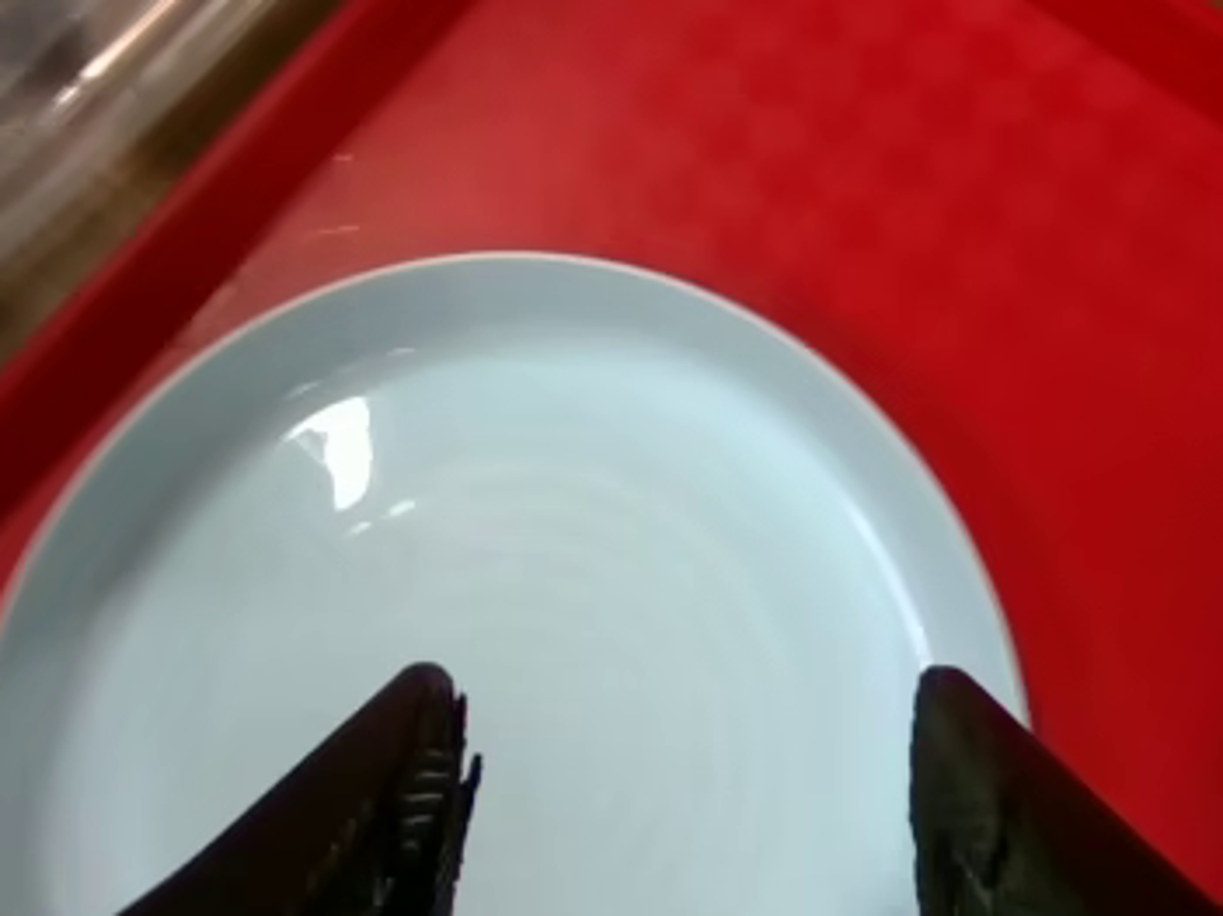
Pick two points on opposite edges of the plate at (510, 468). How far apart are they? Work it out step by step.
True span ≈ 18.4 cm
Opposite edges: (12, 593), (991, 593)
Span in pixels = 991 - 12 = 979 px
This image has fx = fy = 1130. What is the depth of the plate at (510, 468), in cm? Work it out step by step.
Depth = focal length × true span / span in pixels = 1130 × 18.4 / 979 = 21.2 cm
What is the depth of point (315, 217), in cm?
24.4
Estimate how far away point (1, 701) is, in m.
0.21
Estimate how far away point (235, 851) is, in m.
0.06
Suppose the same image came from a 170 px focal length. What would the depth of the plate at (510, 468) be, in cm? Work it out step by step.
Depth = focal length × true span / span in pixels = 170 × 18.4 / 979 = 3.2 cm
